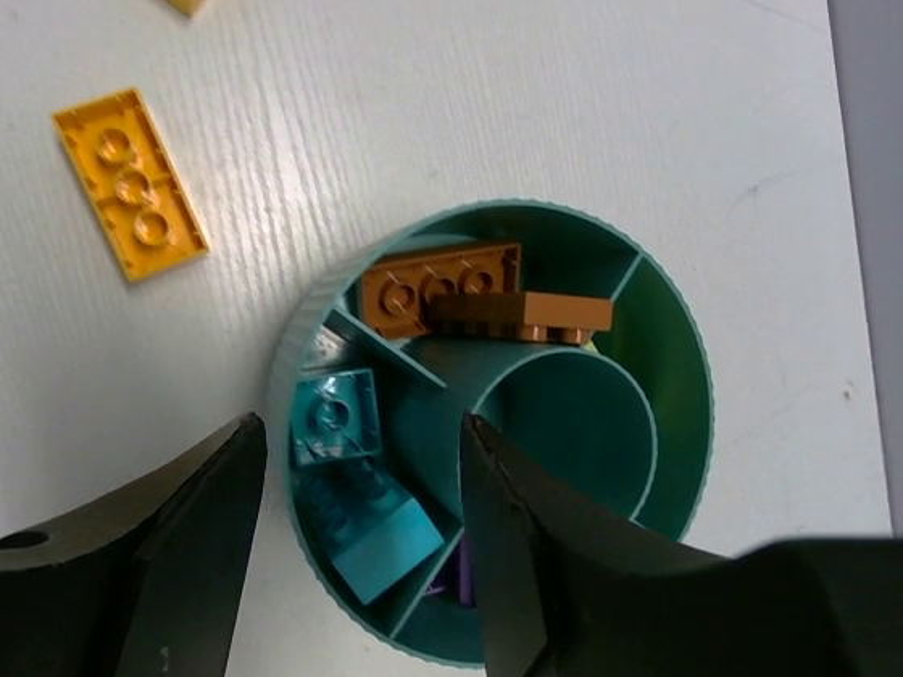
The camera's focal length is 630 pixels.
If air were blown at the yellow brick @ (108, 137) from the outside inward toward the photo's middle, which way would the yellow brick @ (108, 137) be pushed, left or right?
Right.

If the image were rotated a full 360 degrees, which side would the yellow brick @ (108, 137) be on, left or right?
Left.

